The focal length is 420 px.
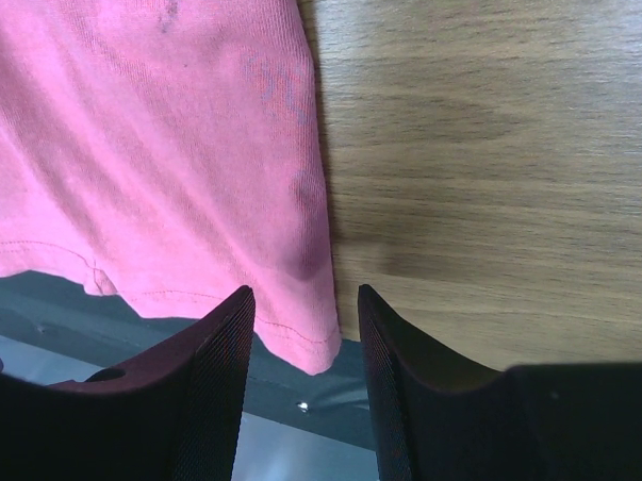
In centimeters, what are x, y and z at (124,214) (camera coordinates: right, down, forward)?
(-8.4, -1.1, 17.8)

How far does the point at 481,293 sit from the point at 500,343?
0.029 meters

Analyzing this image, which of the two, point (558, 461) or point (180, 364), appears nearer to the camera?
point (558, 461)

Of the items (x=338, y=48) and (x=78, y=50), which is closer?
(x=338, y=48)

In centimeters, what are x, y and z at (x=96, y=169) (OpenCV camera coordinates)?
(-8.9, -2.8, 16.6)

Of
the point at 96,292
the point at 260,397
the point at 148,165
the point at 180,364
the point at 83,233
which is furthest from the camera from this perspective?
the point at 260,397

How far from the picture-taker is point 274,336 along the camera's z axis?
0.189 metres

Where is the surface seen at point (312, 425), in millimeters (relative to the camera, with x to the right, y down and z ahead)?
(-6, 122, 276)

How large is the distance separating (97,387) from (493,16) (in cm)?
10.2

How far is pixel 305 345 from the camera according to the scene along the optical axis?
0.598 ft

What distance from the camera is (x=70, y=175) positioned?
0.169 metres

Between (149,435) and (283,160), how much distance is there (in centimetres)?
9.3

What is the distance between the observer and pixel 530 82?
0.095 m

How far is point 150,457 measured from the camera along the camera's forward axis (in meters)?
0.060

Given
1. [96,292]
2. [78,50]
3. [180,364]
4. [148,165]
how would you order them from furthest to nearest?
[96,292] → [148,165] → [78,50] → [180,364]

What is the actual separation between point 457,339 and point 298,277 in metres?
0.068

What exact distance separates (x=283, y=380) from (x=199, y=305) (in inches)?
2.91

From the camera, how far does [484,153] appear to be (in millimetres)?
111

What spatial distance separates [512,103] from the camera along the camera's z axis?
0.327 ft

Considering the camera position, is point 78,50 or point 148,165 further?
point 148,165

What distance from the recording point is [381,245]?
0.146 m

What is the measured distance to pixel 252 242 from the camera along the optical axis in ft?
0.536

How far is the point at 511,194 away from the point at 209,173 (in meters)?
0.098
